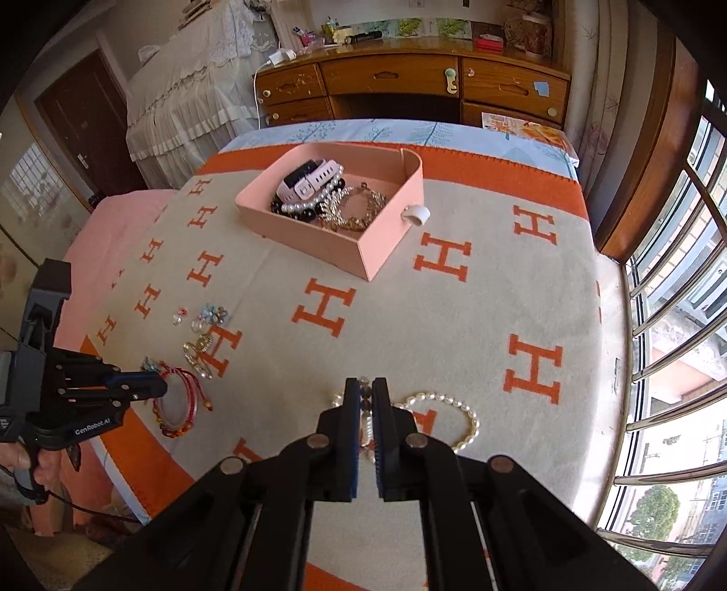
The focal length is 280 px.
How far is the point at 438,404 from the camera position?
0.575 feet

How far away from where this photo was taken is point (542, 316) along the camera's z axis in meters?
0.187

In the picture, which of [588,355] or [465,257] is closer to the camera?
[588,355]

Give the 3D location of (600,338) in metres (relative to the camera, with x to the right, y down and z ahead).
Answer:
(0.193, 0.020, 0.167)

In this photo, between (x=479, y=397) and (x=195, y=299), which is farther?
(x=195, y=299)

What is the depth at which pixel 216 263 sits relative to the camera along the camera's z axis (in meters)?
0.286

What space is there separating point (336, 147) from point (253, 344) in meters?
0.235

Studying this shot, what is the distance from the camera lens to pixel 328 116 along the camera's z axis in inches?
35.52

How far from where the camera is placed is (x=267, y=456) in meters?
0.178

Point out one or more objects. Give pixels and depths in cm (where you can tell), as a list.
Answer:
- pink box (386, 237): 22.2 cm
- blanket (455, 318): 20.2 cm
- pink-strapped watch (309, 180): 25.2 cm
- pearl necklace (448, 421)

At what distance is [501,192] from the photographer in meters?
0.258

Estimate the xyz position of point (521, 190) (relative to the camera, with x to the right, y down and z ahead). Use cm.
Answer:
(17.7, -13.9, 25.5)

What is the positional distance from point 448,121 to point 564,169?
73.4cm

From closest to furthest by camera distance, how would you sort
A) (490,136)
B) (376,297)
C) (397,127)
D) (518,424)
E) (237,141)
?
1. (518,424)
2. (376,297)
3. (490,136)
4. (397,127)
5. (237,141)

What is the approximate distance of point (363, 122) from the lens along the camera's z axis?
0.398 m

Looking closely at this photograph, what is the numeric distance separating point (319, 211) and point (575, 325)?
262 mm

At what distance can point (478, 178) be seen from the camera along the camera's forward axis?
0.273 meters

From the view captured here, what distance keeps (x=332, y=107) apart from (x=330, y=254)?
0.977 meters
